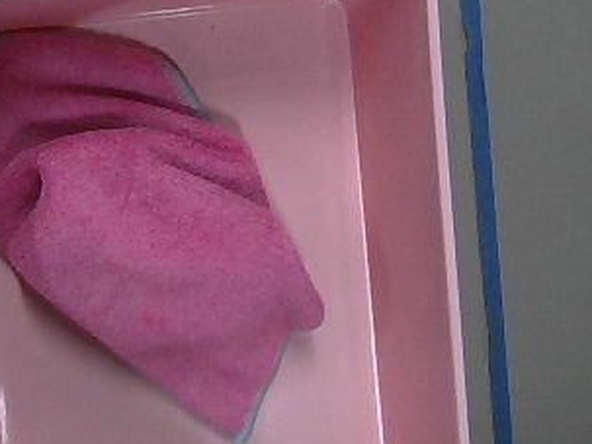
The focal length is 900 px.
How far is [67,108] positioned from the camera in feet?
1.379

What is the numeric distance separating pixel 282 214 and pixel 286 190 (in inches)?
0.48

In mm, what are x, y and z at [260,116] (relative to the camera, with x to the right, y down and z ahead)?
(-18, -53, 457)

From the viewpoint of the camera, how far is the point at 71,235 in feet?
1.288

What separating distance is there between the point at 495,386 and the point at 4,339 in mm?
261

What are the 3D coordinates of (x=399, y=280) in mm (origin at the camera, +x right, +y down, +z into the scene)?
(48, 28, 436)

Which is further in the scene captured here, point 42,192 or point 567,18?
point 567,18

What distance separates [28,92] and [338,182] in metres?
0.163

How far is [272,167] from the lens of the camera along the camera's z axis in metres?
0.462

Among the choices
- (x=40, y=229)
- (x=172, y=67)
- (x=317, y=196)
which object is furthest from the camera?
(x=317, y=196)

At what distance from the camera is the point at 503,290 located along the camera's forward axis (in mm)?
497

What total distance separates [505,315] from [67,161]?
249 mm

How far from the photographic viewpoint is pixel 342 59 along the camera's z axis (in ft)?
1.506

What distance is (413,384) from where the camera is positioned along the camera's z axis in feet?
1.433

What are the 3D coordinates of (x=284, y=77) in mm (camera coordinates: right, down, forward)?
(-6, -73, 456)

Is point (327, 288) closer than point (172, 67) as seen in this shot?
No

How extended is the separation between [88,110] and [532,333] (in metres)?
0.264

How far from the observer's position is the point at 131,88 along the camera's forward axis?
0.431m

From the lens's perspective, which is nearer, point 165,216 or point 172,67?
point 165,216

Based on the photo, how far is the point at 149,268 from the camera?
0.402 m

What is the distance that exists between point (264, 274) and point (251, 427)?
104 mm

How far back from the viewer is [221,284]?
1.340 feet

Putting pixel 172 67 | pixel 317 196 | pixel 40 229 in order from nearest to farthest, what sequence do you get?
1. pixel 40 229
2. pixel 172 67
3. pixel 317 196
